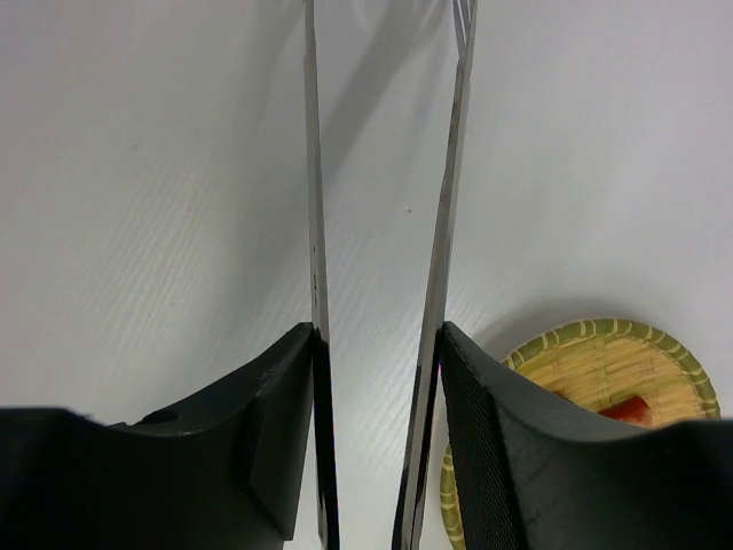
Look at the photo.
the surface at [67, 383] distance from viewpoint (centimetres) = 21.9
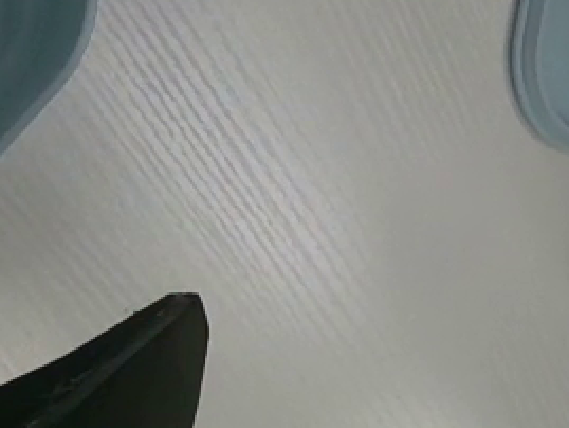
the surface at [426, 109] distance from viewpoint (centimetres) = 29.7
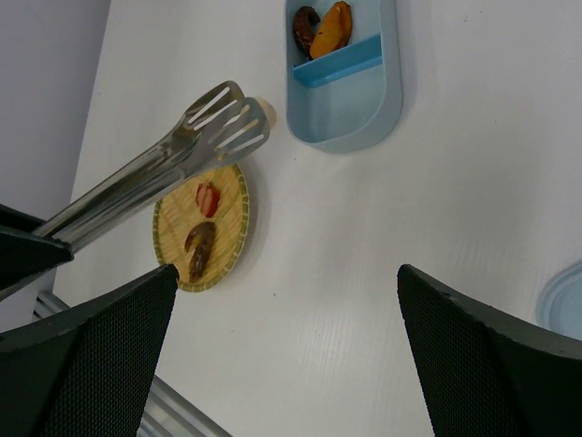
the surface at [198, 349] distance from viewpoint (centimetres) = 44.9
